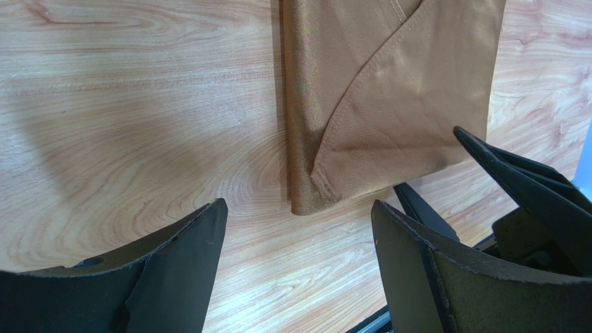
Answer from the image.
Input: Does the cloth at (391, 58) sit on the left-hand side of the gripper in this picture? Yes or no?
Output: no
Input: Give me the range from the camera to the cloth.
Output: ~21.3 centimetres
